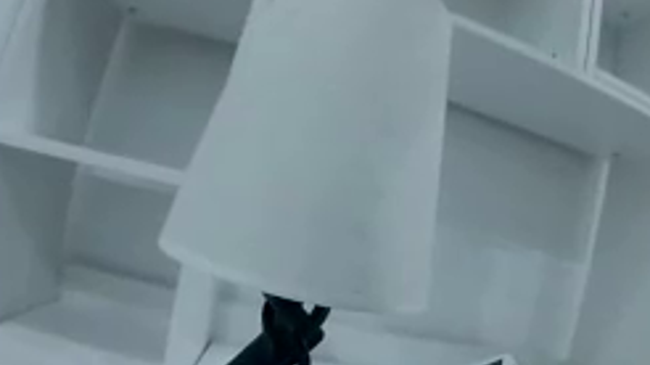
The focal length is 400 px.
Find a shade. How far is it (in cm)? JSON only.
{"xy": [310, 183], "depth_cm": 17.0}
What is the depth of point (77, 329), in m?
0.467
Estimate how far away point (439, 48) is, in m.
0.205
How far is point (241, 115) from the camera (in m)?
0.178
